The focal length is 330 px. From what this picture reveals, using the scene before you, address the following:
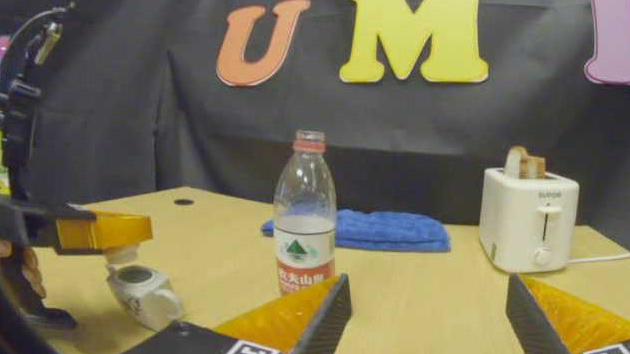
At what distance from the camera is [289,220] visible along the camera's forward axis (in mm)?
306

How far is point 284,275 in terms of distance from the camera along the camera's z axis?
0.320 metres

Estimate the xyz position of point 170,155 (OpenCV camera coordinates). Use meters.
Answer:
(-0.599, -0.073, 1.204)

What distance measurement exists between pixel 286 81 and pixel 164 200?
53.6cm

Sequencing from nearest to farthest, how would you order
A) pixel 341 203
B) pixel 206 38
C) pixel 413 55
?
pixel 413 55
pixel 341 203
pixel 206 38

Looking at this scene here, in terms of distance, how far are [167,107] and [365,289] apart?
44.08 inches

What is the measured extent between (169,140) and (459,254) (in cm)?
112.9

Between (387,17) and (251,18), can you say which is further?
(251,18)

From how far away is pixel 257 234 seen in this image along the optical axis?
0.654 metres

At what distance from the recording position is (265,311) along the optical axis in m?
0.125

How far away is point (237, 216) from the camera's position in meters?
0.785

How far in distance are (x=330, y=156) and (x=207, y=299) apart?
516mm

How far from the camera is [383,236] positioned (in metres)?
0.578

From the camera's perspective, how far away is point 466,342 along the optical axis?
26.5 centimetres

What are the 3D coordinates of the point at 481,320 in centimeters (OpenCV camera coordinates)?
(17.1, 19.7, 30.2)

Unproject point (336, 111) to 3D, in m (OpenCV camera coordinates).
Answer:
(0.050, -0.182, 0.784)

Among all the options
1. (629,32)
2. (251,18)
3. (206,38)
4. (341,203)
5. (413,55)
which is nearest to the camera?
(629,32)

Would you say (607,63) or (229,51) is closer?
(607,63)

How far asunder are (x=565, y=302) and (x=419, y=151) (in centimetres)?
60.9

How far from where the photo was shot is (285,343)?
10.4 centimetres

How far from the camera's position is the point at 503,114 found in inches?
21.80

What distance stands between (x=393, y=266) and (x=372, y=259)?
0.152 feet

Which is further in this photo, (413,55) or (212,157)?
(212,157)
